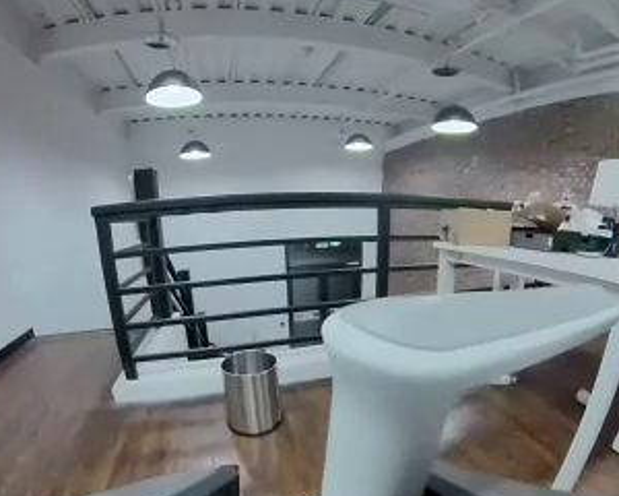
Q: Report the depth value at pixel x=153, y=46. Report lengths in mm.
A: 2476 millimeters.
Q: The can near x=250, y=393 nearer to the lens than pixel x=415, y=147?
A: Yes.
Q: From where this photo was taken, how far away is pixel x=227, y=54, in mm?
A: 3894 millimeters.
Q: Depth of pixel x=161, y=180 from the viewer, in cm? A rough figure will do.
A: 629 centimeters.
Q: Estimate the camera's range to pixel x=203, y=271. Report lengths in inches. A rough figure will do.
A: 264 inches.
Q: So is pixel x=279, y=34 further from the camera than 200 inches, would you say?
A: No.
